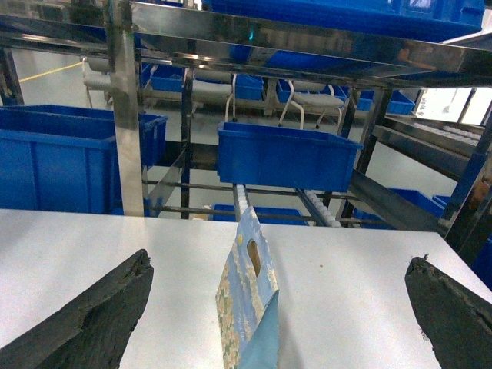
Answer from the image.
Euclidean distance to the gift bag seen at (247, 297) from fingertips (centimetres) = 22.4
